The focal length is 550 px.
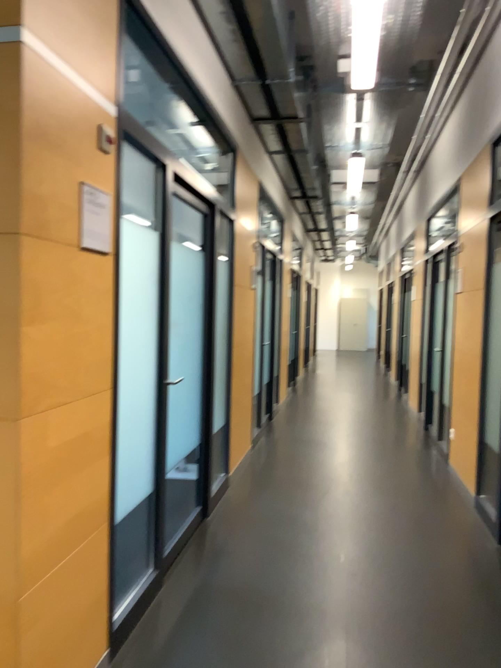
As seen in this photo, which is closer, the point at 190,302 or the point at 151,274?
the point at 151,274

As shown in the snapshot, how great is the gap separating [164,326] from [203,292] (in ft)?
2.89

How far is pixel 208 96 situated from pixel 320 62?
0.98 metres

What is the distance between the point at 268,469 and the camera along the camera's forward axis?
4746mm

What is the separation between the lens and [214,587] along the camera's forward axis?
276cm

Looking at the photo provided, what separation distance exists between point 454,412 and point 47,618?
3.62 m

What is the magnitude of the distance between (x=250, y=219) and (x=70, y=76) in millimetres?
3272

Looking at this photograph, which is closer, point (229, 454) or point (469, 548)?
point (469, 548)

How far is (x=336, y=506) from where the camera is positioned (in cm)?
390

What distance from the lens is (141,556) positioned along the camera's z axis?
3078 mm

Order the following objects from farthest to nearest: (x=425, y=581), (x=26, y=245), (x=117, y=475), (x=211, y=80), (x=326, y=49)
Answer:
(x=326, y=49)
(x=211, y=80)
(x=425, y=581)
(x=117, y=475)
(x=26, y=245)

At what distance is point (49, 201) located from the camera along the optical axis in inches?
63.6

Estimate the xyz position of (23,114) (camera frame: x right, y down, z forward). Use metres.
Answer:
(-0.61, -0.58, 1.49)

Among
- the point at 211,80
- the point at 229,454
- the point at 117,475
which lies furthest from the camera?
the point at 229,454

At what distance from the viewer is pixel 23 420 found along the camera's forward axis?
5.04 feet

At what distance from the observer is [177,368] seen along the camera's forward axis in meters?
3.19

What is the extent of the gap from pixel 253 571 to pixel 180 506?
1.08 m

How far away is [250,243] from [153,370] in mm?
2613

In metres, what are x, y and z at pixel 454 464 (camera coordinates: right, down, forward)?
(1.67, 1.09, 4.57)

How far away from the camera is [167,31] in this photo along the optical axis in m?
2.82

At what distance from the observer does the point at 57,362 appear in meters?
1.68

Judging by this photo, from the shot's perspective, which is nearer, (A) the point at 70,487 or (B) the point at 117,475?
(A) the point at 70,487

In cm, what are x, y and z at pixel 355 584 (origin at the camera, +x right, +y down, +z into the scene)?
(52, 128, 281)
